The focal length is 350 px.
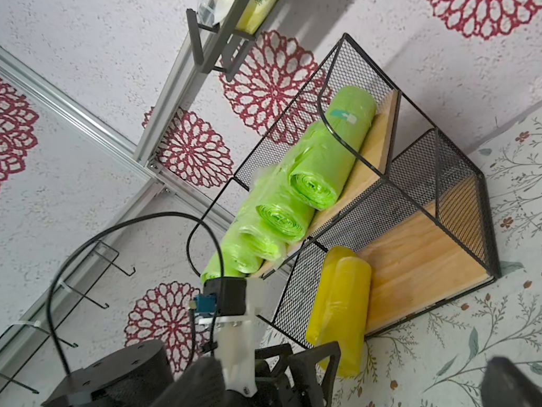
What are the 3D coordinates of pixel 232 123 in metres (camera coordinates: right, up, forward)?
(-0.069, 0.150, 0.723)

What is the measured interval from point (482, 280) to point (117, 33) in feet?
2.290

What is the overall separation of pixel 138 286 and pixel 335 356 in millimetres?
562

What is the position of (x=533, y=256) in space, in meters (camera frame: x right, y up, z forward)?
(0.249, -0.049, 0.293)

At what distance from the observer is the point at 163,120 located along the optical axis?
0.754 metres

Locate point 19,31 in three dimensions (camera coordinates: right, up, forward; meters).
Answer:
(-0.469, 0.313, 0.786)

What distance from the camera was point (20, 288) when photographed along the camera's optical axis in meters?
0.734

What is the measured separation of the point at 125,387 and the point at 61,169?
0.691 metres

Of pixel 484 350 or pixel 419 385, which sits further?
pixel 419 385

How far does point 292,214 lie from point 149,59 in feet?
1.533

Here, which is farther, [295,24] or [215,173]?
[215,173]

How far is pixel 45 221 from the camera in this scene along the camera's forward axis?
78.7 centimetres

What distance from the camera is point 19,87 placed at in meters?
0.859

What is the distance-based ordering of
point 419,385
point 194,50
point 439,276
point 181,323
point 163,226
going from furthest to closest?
point 163,226 > point 181,323 > point 194,50 > point 439,276 > point 419,385

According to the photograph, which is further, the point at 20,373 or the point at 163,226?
the point at 163,226

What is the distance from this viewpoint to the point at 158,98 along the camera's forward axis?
2.321 ft

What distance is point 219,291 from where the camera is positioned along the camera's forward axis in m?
0.322

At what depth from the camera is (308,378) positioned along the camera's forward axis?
1.033ft

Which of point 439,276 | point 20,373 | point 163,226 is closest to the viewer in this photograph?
point 439,276

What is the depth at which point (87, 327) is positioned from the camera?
750 mm

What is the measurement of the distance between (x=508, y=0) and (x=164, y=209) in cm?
78.3

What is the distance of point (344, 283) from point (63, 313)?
529 mm

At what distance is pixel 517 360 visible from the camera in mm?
261
